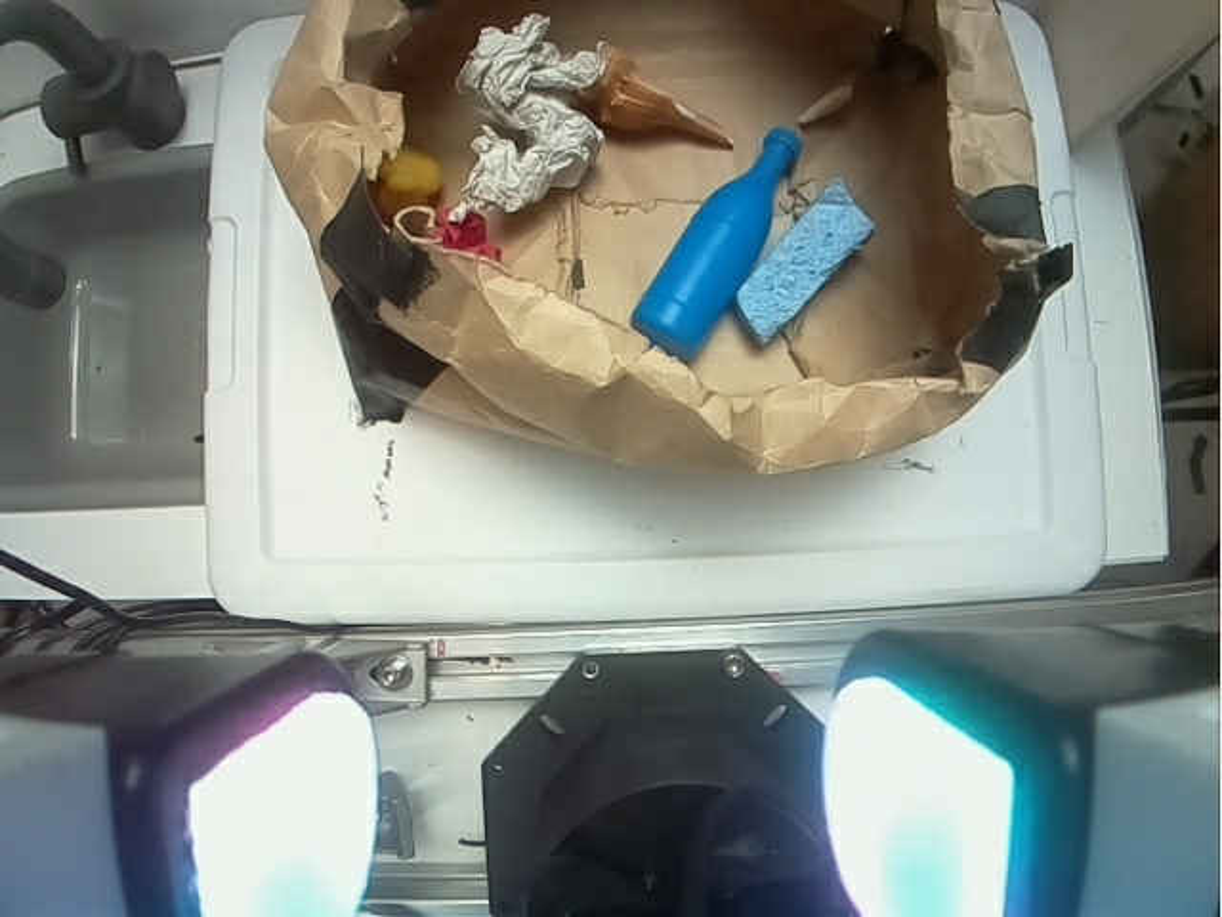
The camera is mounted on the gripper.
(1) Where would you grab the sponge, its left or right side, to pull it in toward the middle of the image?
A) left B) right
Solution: A
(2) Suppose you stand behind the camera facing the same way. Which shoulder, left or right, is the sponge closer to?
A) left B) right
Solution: B
